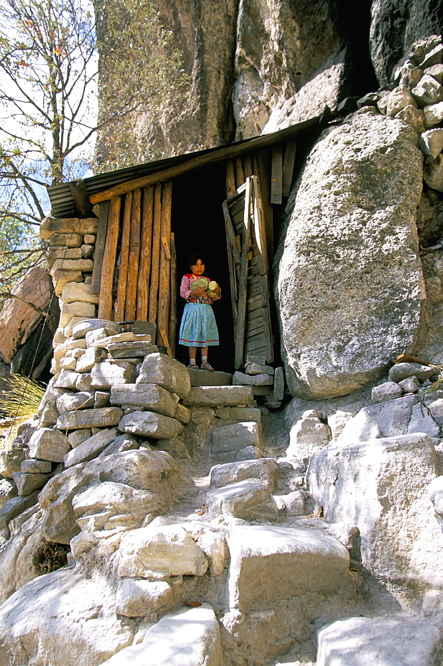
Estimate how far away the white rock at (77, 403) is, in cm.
471.1
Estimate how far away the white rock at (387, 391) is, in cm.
444.1
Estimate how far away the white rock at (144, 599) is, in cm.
279.9
